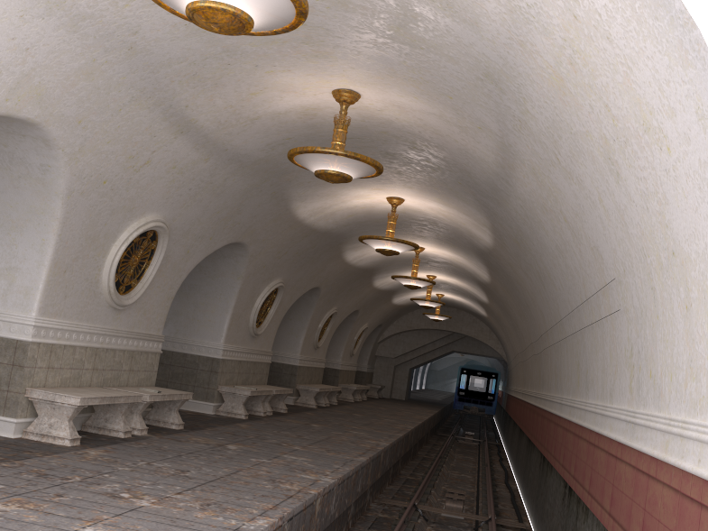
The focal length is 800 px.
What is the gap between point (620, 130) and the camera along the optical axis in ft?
15.2

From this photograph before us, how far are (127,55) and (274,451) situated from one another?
17.4ft

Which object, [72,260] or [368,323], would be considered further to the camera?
[368,323]

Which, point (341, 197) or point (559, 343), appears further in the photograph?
point (341, 197)

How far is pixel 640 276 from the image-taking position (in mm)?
5250

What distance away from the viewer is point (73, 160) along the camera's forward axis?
25.0 ft

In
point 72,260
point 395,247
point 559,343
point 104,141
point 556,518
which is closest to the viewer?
point 104,141

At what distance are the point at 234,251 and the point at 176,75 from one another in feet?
19.7

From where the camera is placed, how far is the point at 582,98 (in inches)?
196

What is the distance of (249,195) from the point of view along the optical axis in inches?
442

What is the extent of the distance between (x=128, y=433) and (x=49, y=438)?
1369mm

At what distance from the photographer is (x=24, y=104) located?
6556mm

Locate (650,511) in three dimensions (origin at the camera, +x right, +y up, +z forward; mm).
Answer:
(1764, -1464, 4697)

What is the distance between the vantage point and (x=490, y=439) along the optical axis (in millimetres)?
32812

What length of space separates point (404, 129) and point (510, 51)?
3740 millimetres

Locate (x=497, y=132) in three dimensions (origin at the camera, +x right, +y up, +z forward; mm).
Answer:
(1318, 1224, 7398)

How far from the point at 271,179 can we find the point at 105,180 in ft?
10.5

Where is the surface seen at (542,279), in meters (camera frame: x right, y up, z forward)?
(2.55, -0.20, 10.83)

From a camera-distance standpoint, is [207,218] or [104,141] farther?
[207,218]

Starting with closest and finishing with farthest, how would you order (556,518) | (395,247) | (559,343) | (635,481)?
1. (635,481)
2. (556,518)
3. (559,343)
4. (395,247)

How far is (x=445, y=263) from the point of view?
19515mm

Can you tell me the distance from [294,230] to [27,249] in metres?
6.16

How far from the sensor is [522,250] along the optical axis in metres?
11.1
